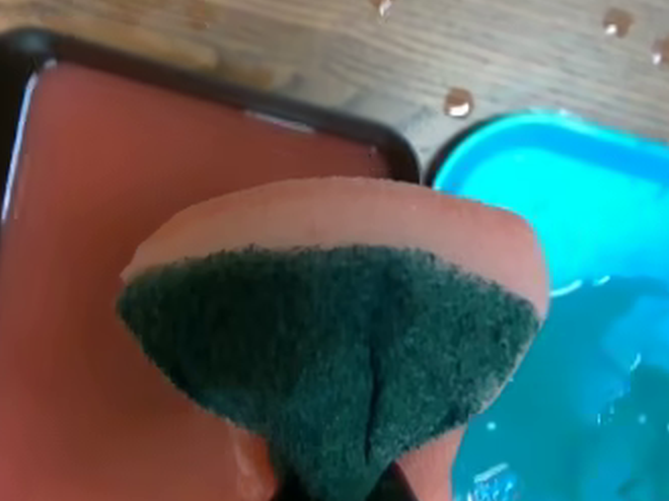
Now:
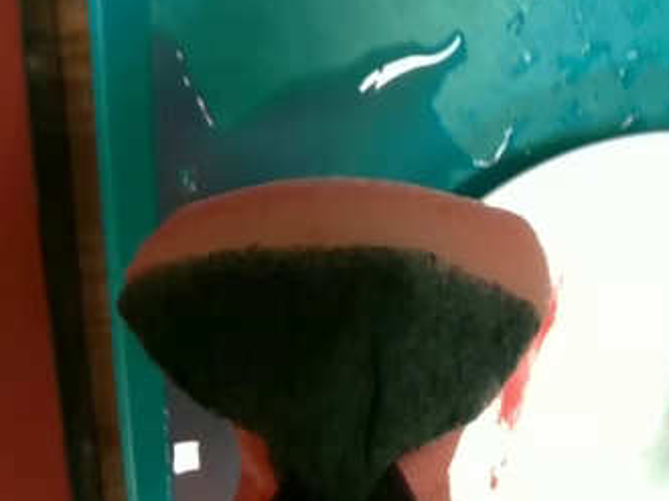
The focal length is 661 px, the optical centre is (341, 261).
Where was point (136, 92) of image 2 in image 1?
hidden
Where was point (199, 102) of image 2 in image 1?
hidden
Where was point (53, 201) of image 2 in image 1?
hidden
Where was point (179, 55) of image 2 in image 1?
hidden
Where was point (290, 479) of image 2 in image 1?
on the gripper
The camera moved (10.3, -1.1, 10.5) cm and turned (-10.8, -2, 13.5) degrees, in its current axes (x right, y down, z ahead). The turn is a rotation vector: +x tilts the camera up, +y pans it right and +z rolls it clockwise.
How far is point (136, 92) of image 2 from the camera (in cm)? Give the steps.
Same point in image 1: hidden, so can't triangulate
Depth by eye ≈ 19.6 cm
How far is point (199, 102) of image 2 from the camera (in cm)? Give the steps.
Same point in image 1: hidden, so can't triangulate
Depth by eye ≈ 20.1 cm
